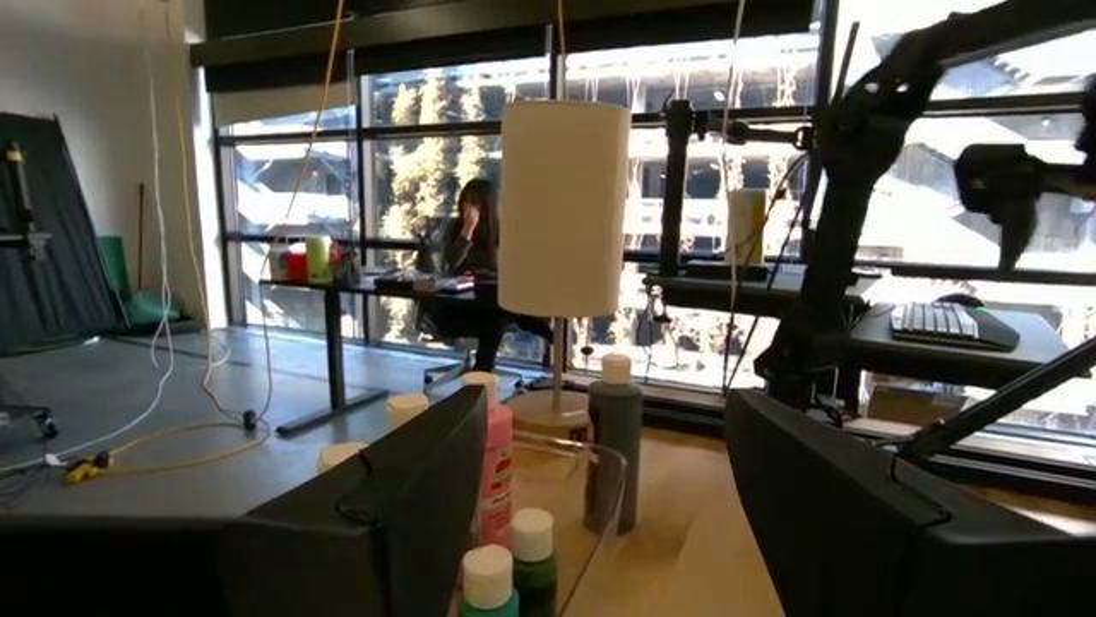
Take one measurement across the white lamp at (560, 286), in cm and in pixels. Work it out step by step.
Real size ≈ 38.2 cm
Edge pixels: (557, 431), (566, 102)
Size in the image = sqrt((566 - 557)^2 + (431 - 102)^2) = 329 px
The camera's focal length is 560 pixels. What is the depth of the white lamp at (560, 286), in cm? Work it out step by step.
Depth = focal length * real size / size in the image = 560 * 38.2 / 329 = 65.0 cm
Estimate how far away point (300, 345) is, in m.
4.260
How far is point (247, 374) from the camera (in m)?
3.591
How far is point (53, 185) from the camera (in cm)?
358.1
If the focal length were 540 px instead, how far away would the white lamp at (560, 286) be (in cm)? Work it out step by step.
Depth = focal length * real size / size in the image = 540 * 38.2 / 329 = 62.7 cm
